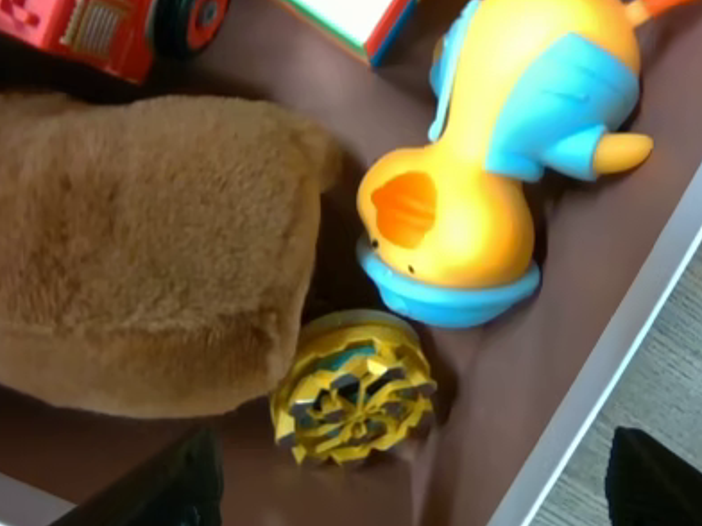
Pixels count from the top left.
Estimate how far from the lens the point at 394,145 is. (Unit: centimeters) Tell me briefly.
The depth of the point at 394,145 is 18.7 centimetres.
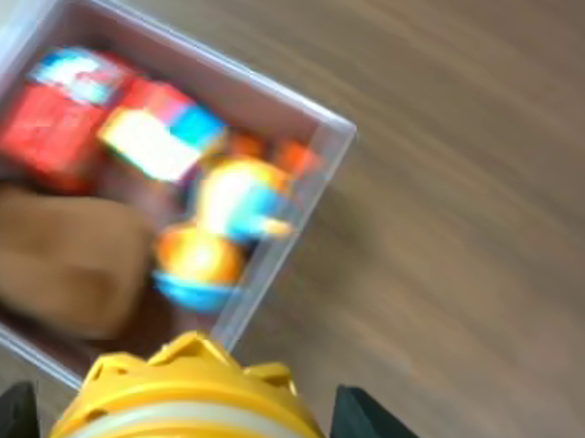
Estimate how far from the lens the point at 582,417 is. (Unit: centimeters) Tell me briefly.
The depth of the point at 582,417 is 38.5 centimetres.
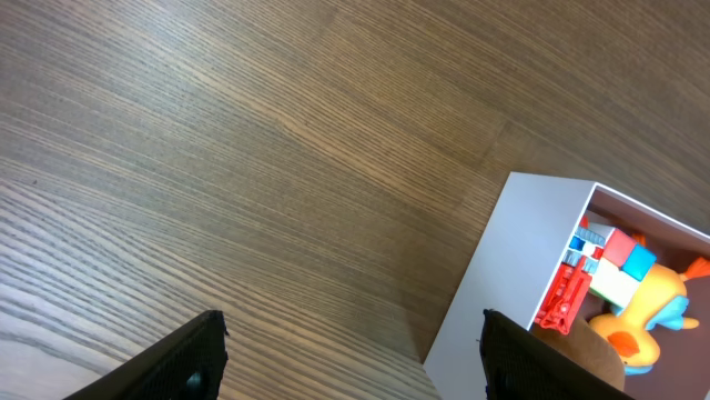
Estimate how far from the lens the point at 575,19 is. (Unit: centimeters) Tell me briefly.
The depth of the point at 575,19 is 30.0 centimetres.
